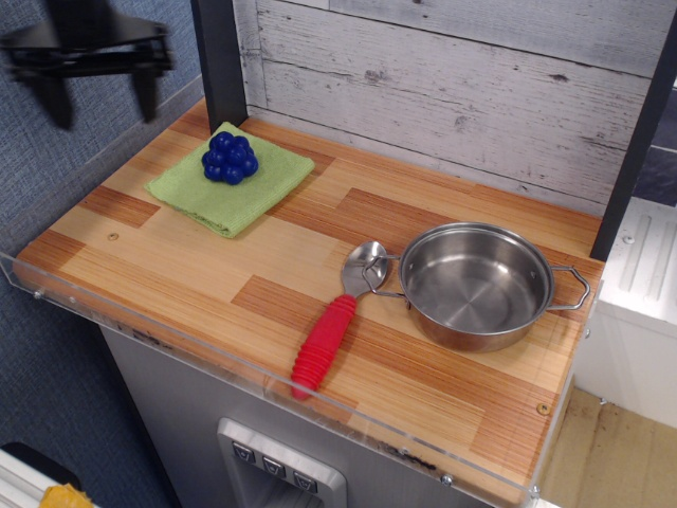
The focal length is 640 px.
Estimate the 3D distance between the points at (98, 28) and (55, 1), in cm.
2.7
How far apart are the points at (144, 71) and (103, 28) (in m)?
0.034
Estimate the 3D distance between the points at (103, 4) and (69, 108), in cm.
8.2
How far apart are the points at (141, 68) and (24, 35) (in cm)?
7.1
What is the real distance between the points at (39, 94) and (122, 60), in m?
0.057
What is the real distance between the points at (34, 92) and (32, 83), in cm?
0.8
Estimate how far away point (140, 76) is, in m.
0.412
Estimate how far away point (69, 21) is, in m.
0.376
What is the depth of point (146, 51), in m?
0.408
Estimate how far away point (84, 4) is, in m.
0.368
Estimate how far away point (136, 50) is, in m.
0.408
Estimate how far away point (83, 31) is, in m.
0.382
